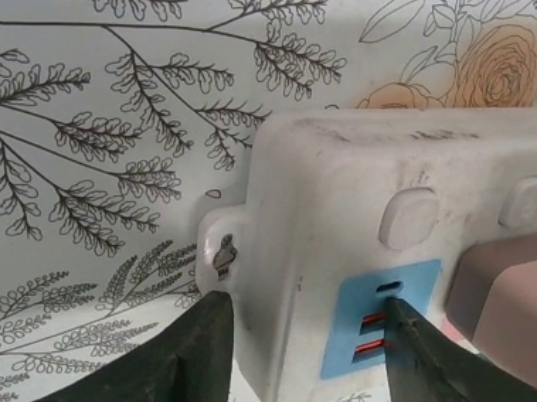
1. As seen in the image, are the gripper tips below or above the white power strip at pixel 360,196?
below
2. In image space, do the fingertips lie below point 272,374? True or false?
false
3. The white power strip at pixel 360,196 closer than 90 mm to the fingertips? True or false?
true
